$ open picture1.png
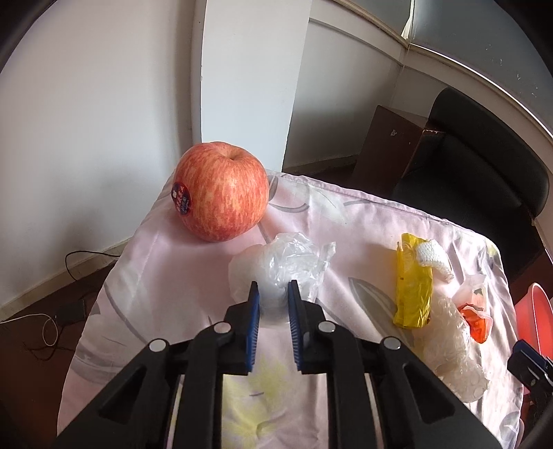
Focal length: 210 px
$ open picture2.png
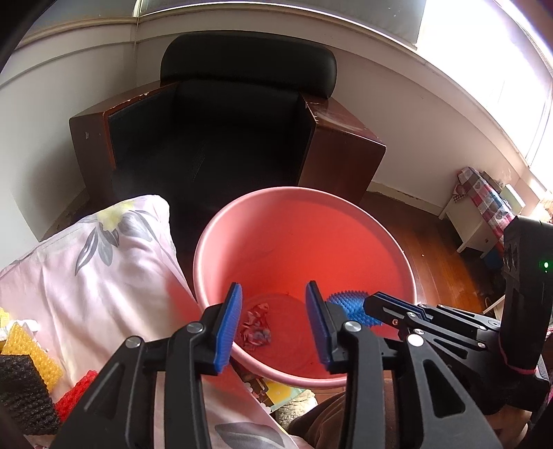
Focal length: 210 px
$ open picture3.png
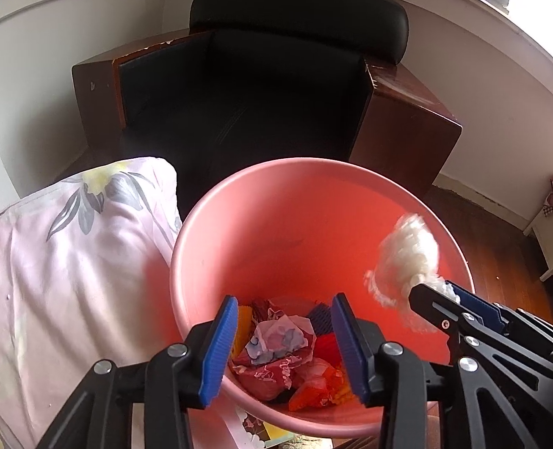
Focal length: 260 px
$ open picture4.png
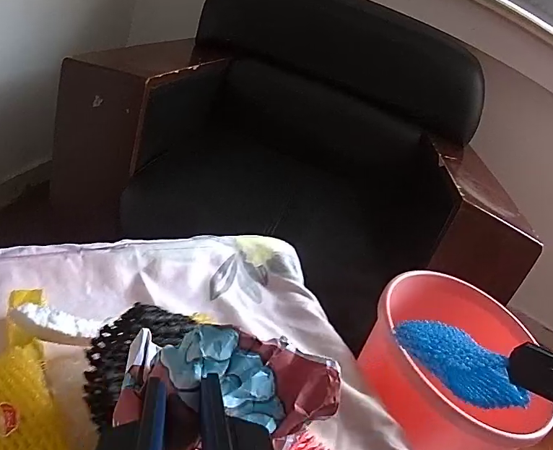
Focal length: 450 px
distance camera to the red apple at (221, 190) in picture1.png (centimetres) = 13.9
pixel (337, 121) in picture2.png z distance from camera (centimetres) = 47.1
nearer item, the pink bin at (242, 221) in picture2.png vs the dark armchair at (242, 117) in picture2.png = pink bin
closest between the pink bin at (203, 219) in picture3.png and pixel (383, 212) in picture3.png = pink bin at (203, 219) in picture3.png
